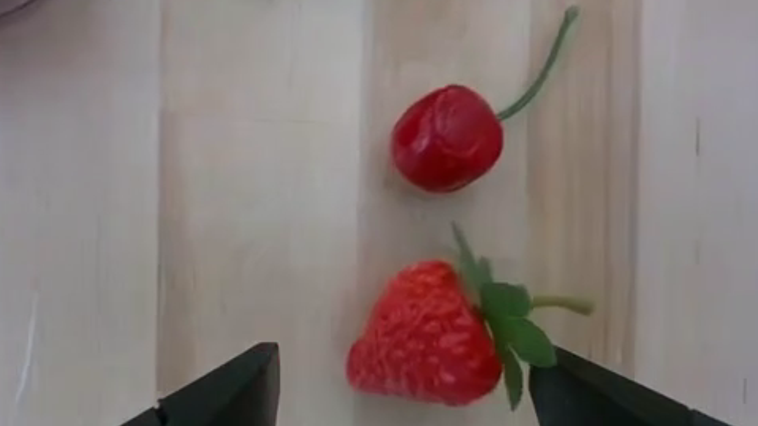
A graduated filter darkens the photo progressively toward its top edge. Which of the red cherry @ (448, 140) or the red strawberry @ (423, 334) gets darkened more?
A) the red strawberry B) the red cherry

B)

Scanning the photo bottom row first and moving up, which gets encountered earlier, the red cherry @ (448, 140) or the red strawberry @ (423, 334)?
A) the red cherry B) the red strawberry

B)

